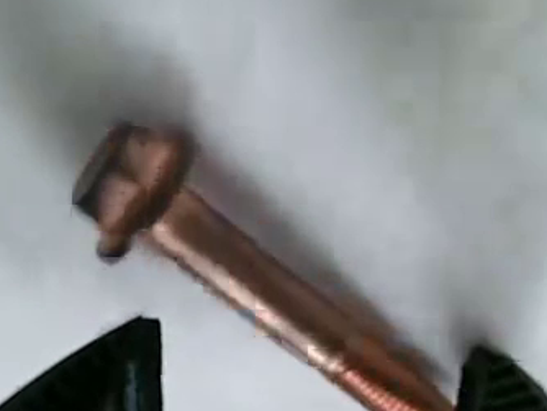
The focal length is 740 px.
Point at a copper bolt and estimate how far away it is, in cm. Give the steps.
Position in the image: (253, 289)
Edge pixels: (87, 162), (431, 368)
Size in pixels = √((431 - 87)² + (368 - 162)²) = 401 px
Real size ≈ 6.5 cm
Depth = focal length × real size / size in pixels = 740 × 6.5 / 401 = 12.0 cm
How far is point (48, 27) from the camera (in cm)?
10.3
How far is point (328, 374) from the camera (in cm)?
12.2
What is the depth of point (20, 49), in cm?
10.7
